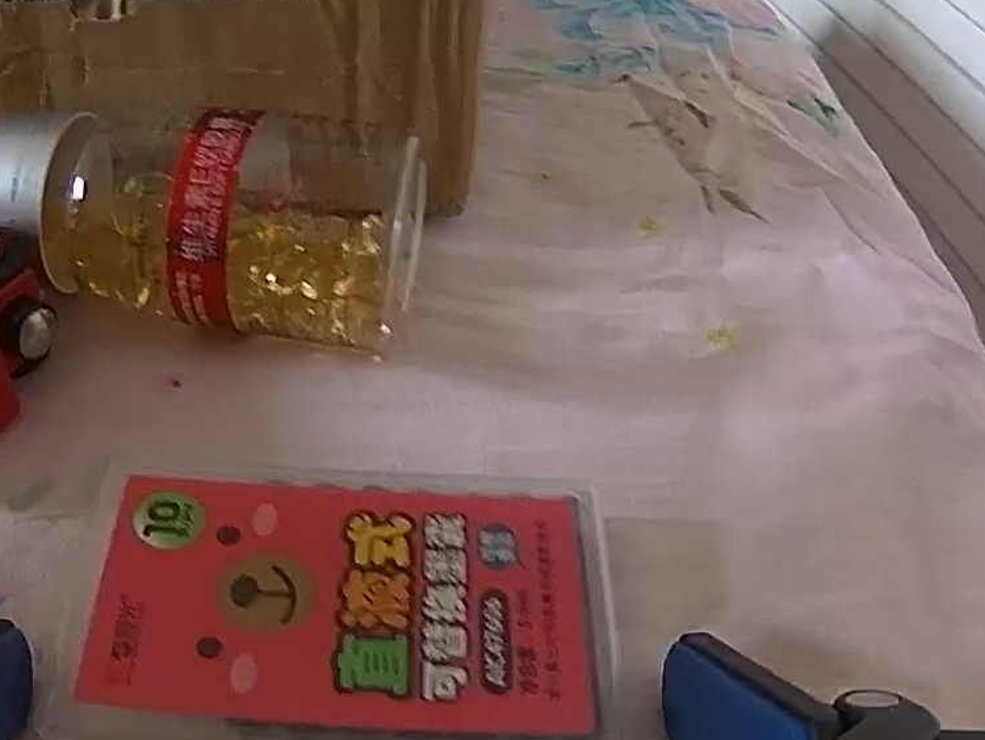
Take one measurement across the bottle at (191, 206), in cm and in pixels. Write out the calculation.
Real size ~ 4.3 cm
Endpoints: (174, 318), (206, 109)
Size in the image = sqrt((206 - 174)**2 + (318 - 109)**2) = 211 px
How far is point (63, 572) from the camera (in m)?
0.166
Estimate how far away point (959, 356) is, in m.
0.202
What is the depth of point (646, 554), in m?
0.171
